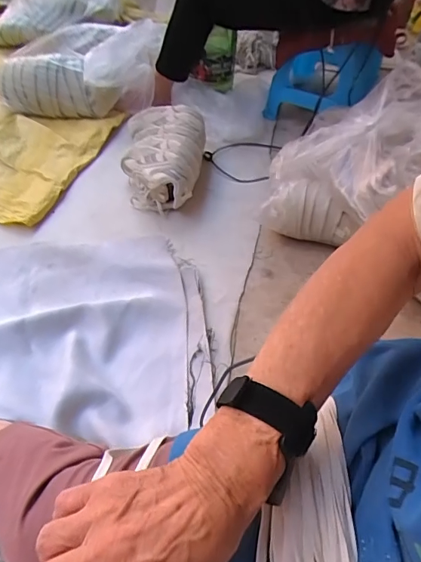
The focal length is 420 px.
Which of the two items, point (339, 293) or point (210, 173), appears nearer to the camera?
point (339, 293)

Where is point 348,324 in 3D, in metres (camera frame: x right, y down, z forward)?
(0.090, 0.028, 0.275)

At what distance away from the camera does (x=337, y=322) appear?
275 mm

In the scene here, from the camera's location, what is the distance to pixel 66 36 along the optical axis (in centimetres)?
144.7

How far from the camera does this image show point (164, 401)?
2.508 ft

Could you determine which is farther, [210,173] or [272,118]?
[272,118]

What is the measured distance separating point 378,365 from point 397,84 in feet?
2.678

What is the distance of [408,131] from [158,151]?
57.5cm

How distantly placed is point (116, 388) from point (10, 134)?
940 mm

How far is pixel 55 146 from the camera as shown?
1275 millimetres

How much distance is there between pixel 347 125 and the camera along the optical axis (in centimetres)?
91.8

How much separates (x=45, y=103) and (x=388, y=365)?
1.359m

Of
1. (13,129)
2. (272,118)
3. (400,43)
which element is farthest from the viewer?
(400,43)

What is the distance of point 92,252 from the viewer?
966 mm

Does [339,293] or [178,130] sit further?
[178,130]

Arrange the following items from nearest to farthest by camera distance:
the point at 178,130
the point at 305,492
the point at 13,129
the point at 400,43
the point at 305,492 → the point at 178,130 → the point at 13,129 → the point at 400,43

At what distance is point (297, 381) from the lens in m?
0.267

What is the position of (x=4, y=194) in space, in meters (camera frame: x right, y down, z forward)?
(-0.540, -0.227, 1.115)

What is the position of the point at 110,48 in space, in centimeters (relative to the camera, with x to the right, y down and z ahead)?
(-29.7, -69.0, 126.3)

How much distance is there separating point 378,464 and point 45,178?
1.096m

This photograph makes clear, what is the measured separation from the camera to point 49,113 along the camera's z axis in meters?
1.375

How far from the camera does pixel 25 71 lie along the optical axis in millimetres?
1326

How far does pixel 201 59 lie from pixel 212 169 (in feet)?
1.410
